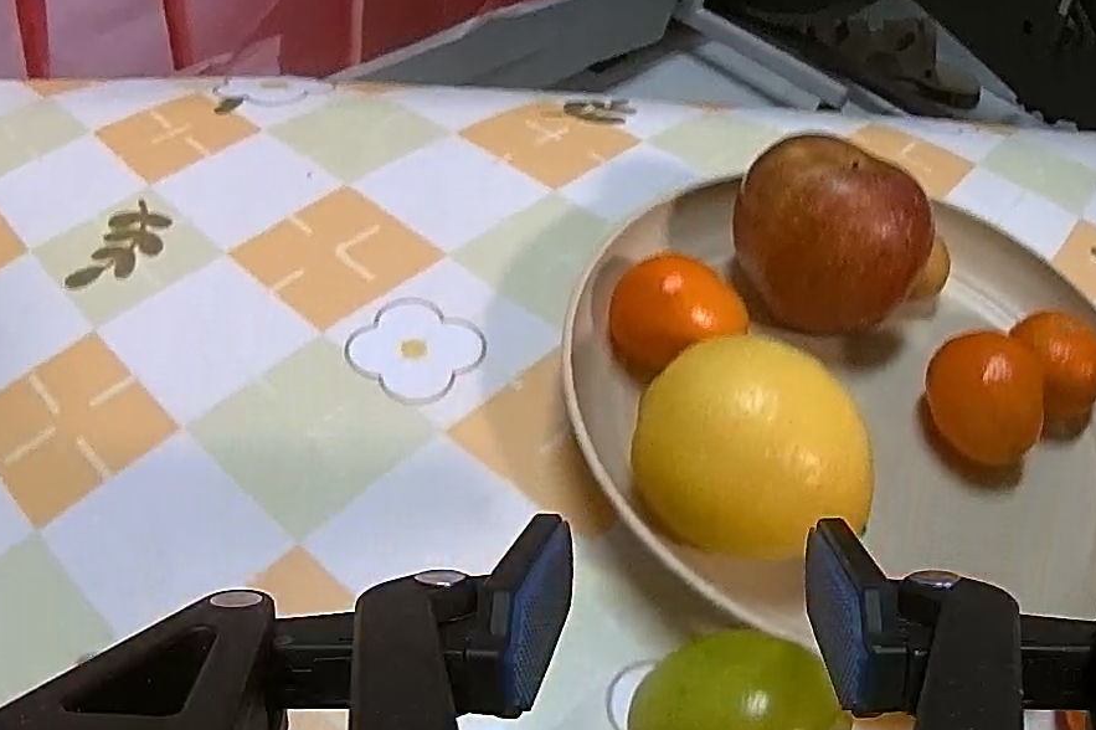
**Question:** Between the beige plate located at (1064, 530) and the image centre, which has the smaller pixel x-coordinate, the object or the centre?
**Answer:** the centre

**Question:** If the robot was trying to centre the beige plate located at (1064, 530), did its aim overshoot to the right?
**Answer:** no

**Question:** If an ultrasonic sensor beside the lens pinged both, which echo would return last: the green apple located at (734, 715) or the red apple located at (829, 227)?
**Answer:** the red apple

